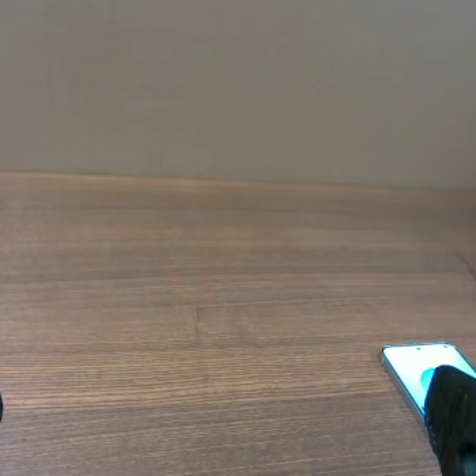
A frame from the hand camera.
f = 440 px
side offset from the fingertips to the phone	Right 6 in
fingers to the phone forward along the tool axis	8 in
